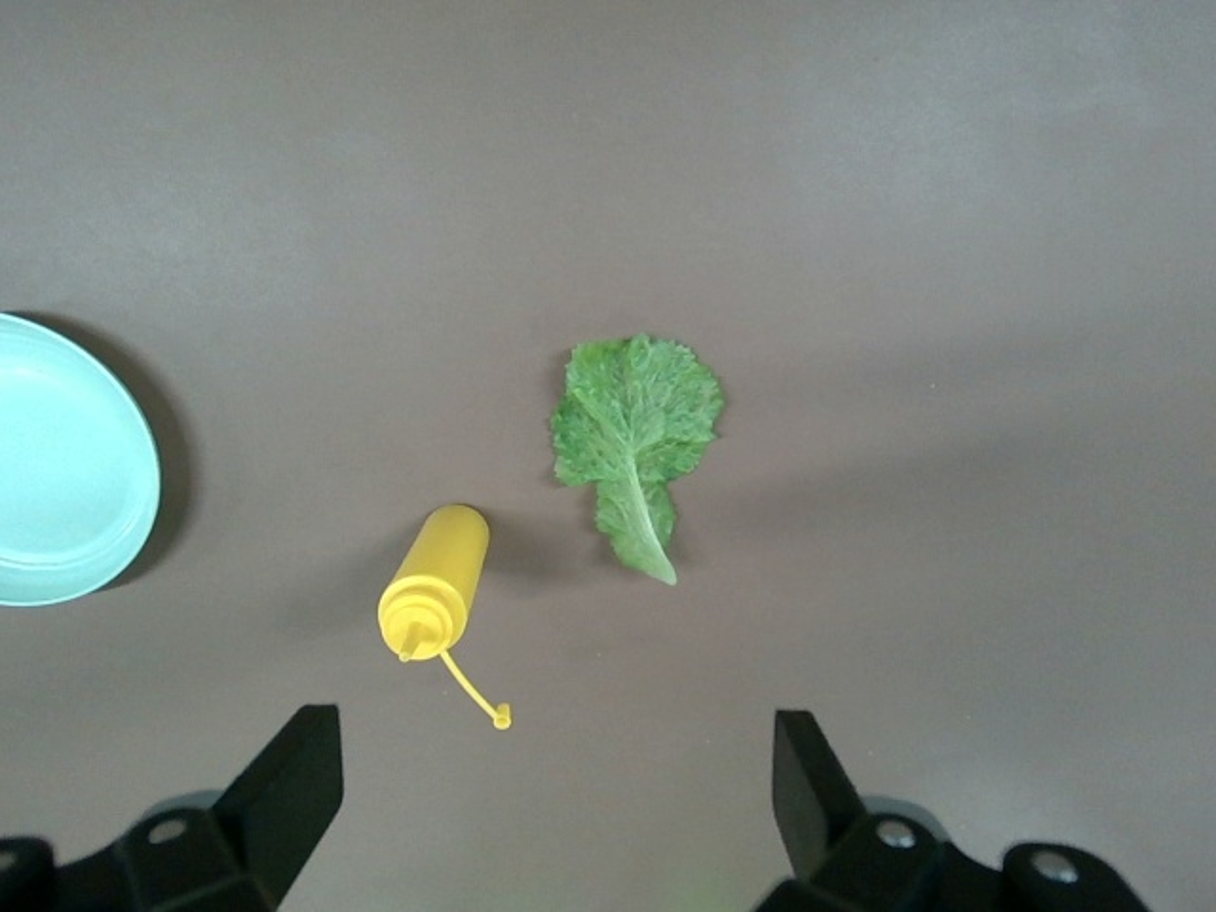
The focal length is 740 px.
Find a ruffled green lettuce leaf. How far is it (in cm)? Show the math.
Pixel: (631, 437)
Edge pixels: (603, 534), (657, 339)
Size in the image = sqrt((657 - 603)^2 + (534 - 339)^2) = 202 px
Actual size: about 14.4 cm
Depth = focal length * actual size / size in the image = 740 * 14.4 / 202 = 52.8 cm
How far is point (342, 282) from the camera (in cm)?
48.5
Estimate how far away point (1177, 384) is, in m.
0.538
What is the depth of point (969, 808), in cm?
62.3
